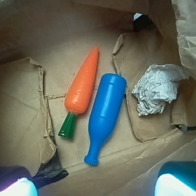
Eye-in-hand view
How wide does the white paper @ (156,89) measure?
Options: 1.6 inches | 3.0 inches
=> 1.6 inches
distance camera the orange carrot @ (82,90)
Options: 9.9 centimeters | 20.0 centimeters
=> 20.0 centimeters
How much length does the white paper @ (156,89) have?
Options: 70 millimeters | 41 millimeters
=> 70 millimeters
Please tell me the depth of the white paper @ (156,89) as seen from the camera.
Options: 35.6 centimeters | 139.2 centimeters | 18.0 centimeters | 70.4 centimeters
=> 18.0 centimeters
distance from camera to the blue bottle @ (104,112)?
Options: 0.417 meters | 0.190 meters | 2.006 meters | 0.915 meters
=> 0.190 meters
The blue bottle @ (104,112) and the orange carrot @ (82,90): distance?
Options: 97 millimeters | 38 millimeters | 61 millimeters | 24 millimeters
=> 38 millimeters
